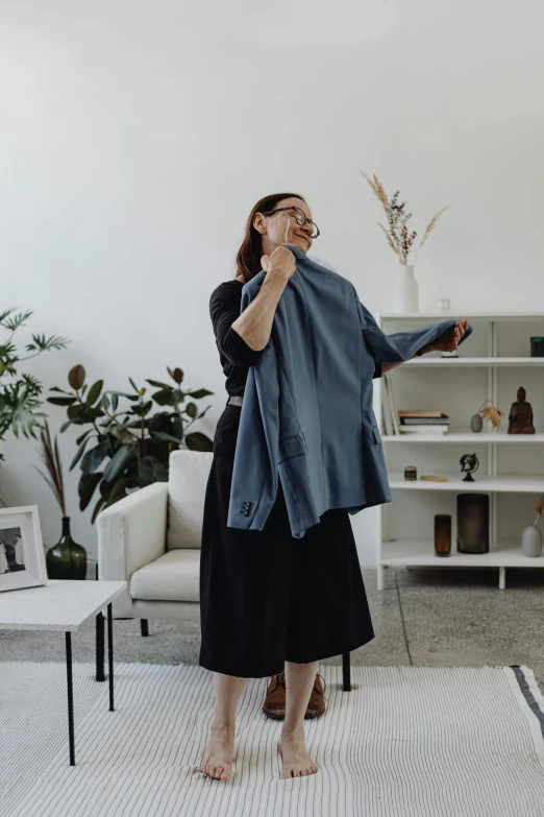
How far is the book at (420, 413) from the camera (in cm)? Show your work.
Edges: (398, 413), (445, 414)
Physical size ≈ 23.2 cm
Apparent size = √((445 - 398)² + (414 - 413)²) = 47 px
Focal length ≈ 790 px
Distance from the camera = focal length · physical size / apparent size = 790 · 23.2 / 47 = 390.0 cm
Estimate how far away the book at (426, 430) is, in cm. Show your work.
Edges: (399, 430), (448, 430)
Physical size ≈ 24.0 cm
Apparent size = 448 - 399 = 49 px
Distance from the camera = focal length · physical size / apparent size = 790 · 24.0 / 49 = 386.9 cm
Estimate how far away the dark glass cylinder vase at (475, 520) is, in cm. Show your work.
Edges: (473, 493), (472, 554)
Physical size ≈ 29.8 cm
Apparent size = √((473 - 472)² + (554 - 493)²) = 61 px
Distance from the camera = focal length · physical size / apparent size = 790 · 29.8 / 61 = 385.9 cm
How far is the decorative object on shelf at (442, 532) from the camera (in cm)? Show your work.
Edges: (442, 514), (442, 557)
Physical size ≈ 20.8 cm
Apparent size = 557 - 514 = 43 px
Distance from the camera = focal length · physical size / apparent size = 790 · 20.8 / 43 = 382.1 cm
